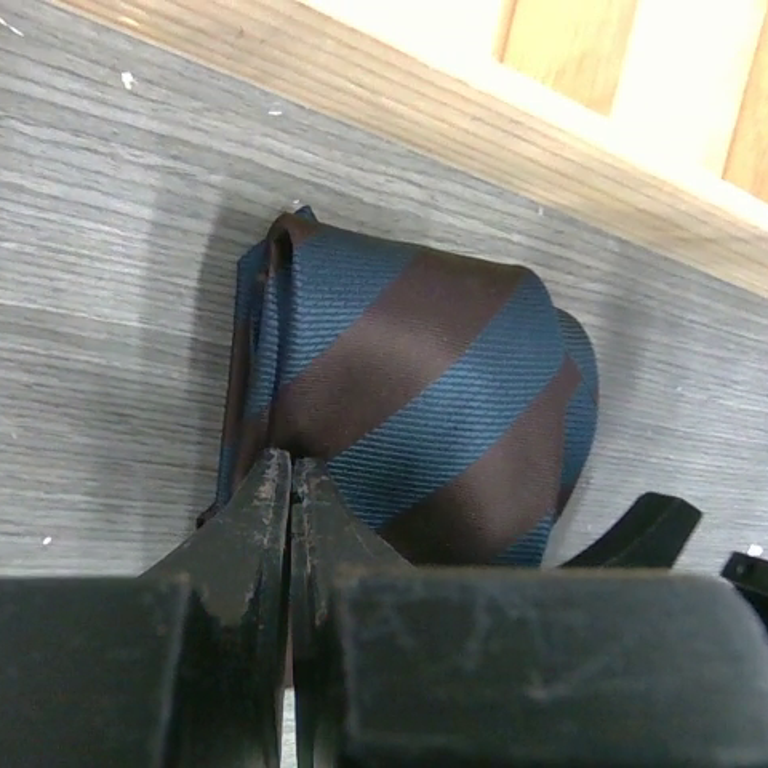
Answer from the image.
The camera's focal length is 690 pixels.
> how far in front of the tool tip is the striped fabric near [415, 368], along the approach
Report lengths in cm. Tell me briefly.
That'd be 1.1 cm.
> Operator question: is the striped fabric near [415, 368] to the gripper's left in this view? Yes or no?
no
